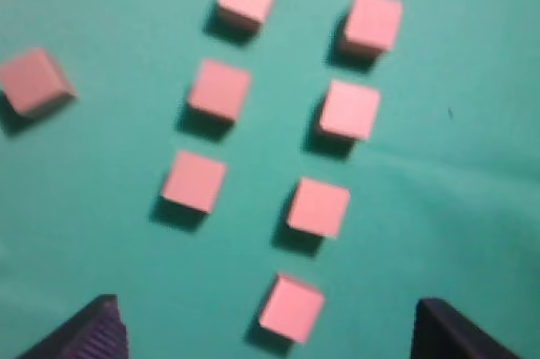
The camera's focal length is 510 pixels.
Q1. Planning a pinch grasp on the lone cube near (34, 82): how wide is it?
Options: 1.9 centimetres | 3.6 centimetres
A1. 3.6 centimetres

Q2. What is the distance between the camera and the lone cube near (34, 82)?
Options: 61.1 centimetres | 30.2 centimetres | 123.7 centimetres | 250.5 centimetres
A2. 30.2 centimetres

